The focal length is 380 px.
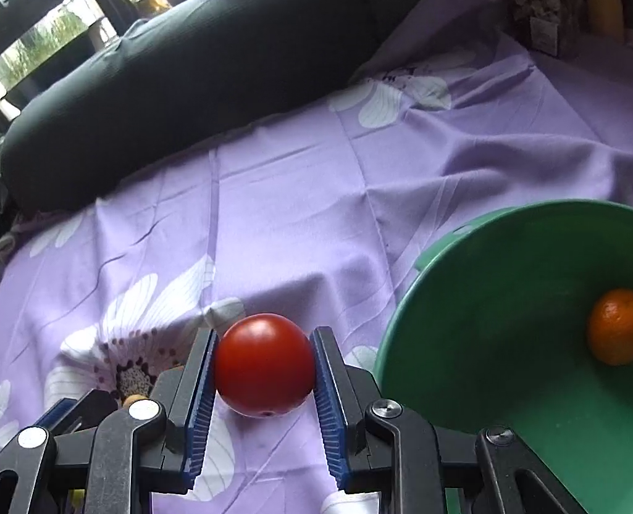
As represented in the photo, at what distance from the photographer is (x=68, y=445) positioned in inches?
2.53

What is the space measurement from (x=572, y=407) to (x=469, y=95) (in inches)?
12.73

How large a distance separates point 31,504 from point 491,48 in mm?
578

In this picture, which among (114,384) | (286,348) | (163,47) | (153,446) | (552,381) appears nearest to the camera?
(153,446)

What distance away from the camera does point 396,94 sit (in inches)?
15.73

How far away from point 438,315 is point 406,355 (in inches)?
1.25

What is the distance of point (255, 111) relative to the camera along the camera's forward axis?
20.56 inches

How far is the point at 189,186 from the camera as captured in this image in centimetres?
45.5

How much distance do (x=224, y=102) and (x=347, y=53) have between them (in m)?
0.196

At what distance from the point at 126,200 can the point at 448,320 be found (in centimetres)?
47.7

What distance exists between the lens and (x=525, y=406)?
0.181 meters

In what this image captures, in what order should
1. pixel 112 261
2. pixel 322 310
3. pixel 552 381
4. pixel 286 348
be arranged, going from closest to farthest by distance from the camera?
pixel 286 348 → pixel 552 381 → pixel 322 310 → pixel 112 261

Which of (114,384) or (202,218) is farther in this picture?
(202,218)

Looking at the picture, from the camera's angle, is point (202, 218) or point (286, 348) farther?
point (202, 218)

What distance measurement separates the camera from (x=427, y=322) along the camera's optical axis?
0.599ft

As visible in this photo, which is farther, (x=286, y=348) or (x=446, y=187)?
(x=446, y=187)

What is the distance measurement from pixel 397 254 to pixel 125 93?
483 mm

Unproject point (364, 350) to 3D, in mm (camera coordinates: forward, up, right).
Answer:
(216, -54, 29)

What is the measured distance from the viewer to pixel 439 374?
19.2cm

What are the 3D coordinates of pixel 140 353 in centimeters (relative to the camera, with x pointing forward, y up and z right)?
(28.1, -8.1, -14.1)

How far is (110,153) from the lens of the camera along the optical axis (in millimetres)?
541

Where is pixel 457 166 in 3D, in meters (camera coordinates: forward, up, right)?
(0.307, 0.076, 0.123)

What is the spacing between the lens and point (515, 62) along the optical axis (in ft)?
1.150
